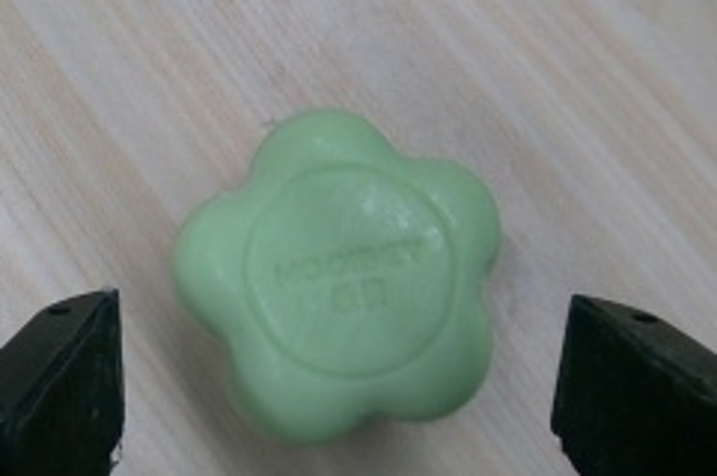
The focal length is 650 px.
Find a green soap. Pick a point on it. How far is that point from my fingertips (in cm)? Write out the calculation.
Where the fingertips would meet: at (326, 319), depth ≈ 11.2 cm
Green soap: at (334, 260), depth ≈ 11.7 cm
Ahead = object depth − fingertip depth = 11.7 − 11.2 = 0.5 cm
Right of the fingertips ≈ 0.2 cm
Down from the fingertips ≈ -1.0 cm
Distance = √(ahead² + right² + down²) = √(0.5² + 0.2² + (-1.0)²) = 1.1 cm
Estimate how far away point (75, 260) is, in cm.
14.9
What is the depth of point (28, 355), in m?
0.08
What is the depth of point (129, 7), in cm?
15.6
